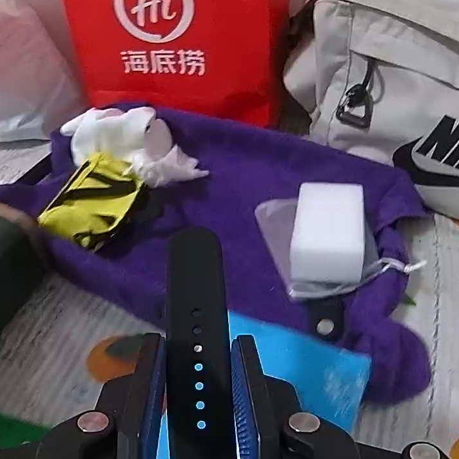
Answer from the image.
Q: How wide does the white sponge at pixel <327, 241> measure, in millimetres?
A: Around 50 millimetres
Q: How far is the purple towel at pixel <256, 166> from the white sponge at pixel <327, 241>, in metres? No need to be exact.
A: Around 0.15 metres
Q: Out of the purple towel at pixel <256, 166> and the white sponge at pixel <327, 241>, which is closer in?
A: The white sponge
